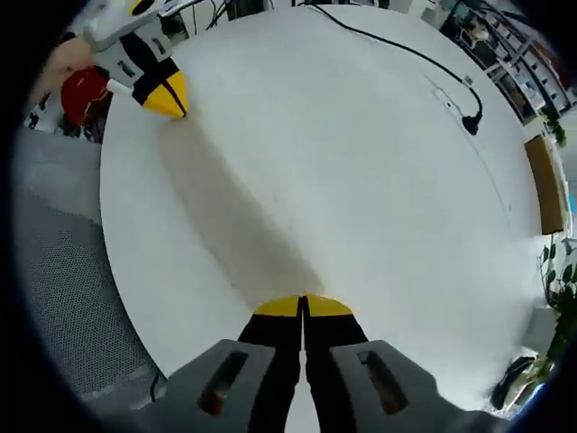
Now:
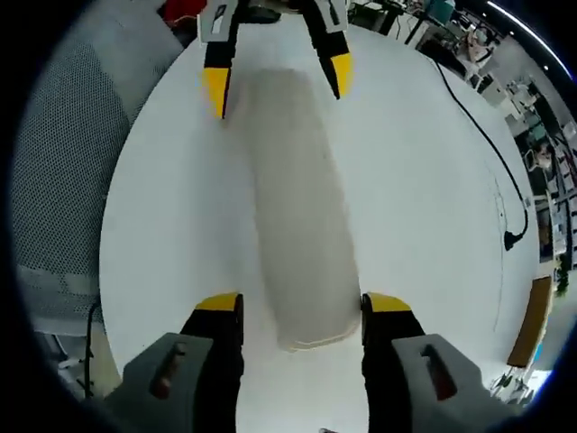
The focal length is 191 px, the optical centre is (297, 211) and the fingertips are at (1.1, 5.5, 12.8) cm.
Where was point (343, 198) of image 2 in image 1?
[258, 203]
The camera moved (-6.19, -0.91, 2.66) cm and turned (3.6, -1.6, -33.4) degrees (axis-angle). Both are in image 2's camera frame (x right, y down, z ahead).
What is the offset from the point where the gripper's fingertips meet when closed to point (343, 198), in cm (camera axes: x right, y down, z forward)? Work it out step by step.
Same point in image 1: (258, 203)
Lens distortion: small
Without the rotation = (258, 203) rotated by (-3.6, 1.6, 33.4) degrees = (271, 196)
Shift in x = 271 - 343 = -72 px
Pixels from centre = 271 - 297 = -26 px
Depth = (focal length * move right - pixels from centre * move ahead) / shift = (191 * (-6.19) - (-26) * 2.66) / (-72) = (-1182.29 - (-69.16)) / (-72) = -1113.13 / (-72) = 15.5 cm
Right of the camera = (x - centre x) * depth / focal length = (343 - 297) * 15.5 / 191 = 3.7 cm
Down from the camera = (y - centre y) * depth / focal length = (198 - 211) * 15.5 / 191 = -1.1 cm
Offset = (right, down, depth) - fingertips = (3.7, -1.1, 15.5) - (1.1, 5.5, 12.8) = (2.6, -6.6, 2.7) cm
Between the fingers? no
